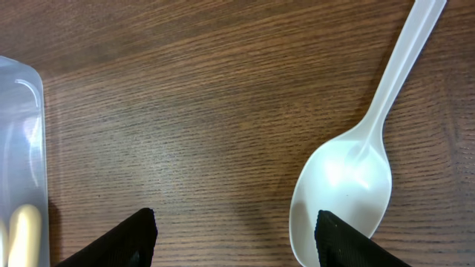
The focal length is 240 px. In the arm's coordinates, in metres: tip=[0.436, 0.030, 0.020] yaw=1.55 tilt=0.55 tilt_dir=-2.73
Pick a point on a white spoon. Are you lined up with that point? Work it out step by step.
White spoon: pixel (356, 178)
Going straight down, the gripper lands at: (250, 203)
Offset right in the picture ≈ 0.050 m
Offset up in the picture ≈ 0.015 m
Picture right, in the arm's axes = (cos(yaw), sin(yaw)) = (cos(1.55), sin(1.55)) = (0.021, 1.000)
Picture up, in the arm's axes = (-sin(yaw), cos(yaw)) = (-1.000, 0.021)
Move = offset right × picture right + offset up × picture up = 0.050 × (0.021, 1.000) + 0.015 × (-1.000, 0.021) = (-0.014, 0.050) m
New position = tip + move = (0.436, 0.030) + (-0.014, 0.050) = (0.422, 0.080) m
Length of the move = √((-0.014)² + 0.050²) = 0.052 m
Lined up (within 0.02 m)? 0.052 ≥ 0.02, so no
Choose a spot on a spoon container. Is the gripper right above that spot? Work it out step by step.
Spoon container: pixel (18, 148)
Going straight down, the gripper lands at: (250, 203)
Offset right in the picture ≈ -0.167 m
Offset up in the picture ≈ 0.027 m
Picture right, in the arm's axes = (cos(yaw), sin(yaw)) = (cos(1.55), sin(1.55)) = (0.021, 1.000)
Picture up, in the arm's axes = (-sin(yaw), cos(yaw)) = (-1.000, 0.021)
Move = offset right × picture right + offset up × picture up = -0.167 × (0.021, 1.000) + 0.027 × (-1.000, 0.021) = (-0.031, -0.166) m
New position = tip + move = (0.436, 0.030) + (-0.031, -0.166) = (0.405, -0.136) m
Length of the move = √((-0.031)² + (-0.166)²) = 0.169 m
Lined up (within 0.02 m)? 0.169 ≥ 0.02, so no
